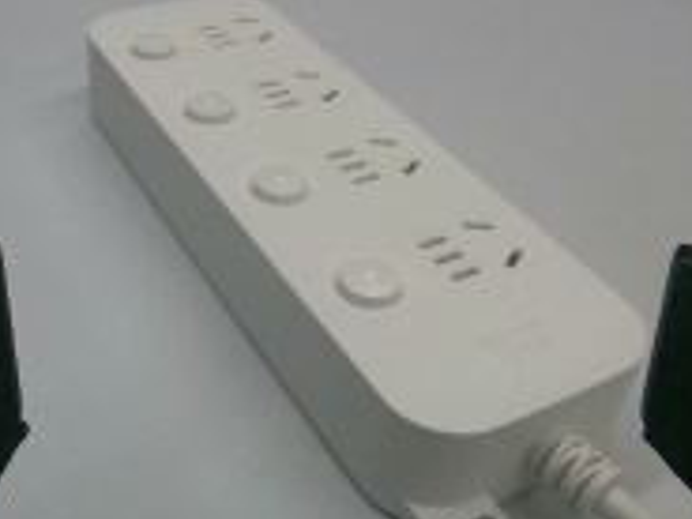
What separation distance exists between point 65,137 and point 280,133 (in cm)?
9.1

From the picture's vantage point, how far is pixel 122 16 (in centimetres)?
28.2

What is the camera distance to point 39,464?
0.575ft

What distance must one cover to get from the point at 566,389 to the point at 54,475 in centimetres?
11.1

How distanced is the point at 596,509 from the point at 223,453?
0.080m

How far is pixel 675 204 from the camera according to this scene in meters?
0.280

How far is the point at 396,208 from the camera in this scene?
0.211 metres

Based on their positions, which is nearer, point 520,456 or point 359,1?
point 520,456

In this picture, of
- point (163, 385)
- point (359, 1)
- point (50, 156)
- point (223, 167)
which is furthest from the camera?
point (359, 1)

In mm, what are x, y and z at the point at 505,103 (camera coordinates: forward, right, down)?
(323, 60, -59)

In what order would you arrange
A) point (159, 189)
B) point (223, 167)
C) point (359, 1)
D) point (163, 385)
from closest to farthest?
point (163, 385) < point (223, 167) < point (159, 189) < point (359, 1)

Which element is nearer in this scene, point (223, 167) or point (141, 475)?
point (141, 475)

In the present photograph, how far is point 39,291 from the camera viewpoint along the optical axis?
21.8 cm

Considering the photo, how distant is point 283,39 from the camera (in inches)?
10.96

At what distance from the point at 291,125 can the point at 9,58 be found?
15.0cm

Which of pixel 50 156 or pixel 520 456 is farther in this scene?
pixel 50 156

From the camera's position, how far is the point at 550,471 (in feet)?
0.549

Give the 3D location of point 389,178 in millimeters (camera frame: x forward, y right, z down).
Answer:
(221, 11, -21)

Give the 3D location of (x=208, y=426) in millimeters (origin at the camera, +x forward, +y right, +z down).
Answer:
(188, -33, 40)

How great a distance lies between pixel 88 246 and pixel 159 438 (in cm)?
7.6

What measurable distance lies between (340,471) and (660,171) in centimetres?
17.6

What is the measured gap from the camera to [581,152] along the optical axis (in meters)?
0.300

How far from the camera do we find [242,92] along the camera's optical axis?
9.83 inches
